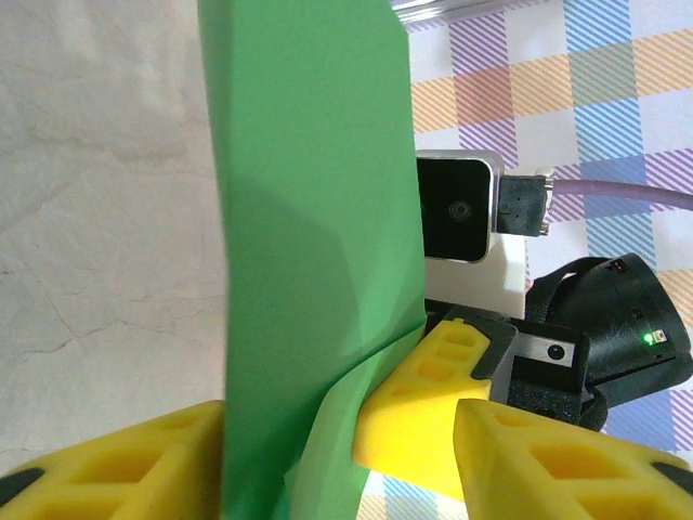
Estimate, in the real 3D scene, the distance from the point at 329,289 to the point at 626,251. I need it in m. 0.670 meters
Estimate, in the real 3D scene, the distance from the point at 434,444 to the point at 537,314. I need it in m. 0.147 meters
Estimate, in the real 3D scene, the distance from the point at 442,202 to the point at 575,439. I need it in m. 0.117 meters
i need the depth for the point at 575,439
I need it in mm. 70 millimeters
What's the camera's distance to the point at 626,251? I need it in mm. 616 millimeters
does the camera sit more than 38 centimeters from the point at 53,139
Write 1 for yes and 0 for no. 0
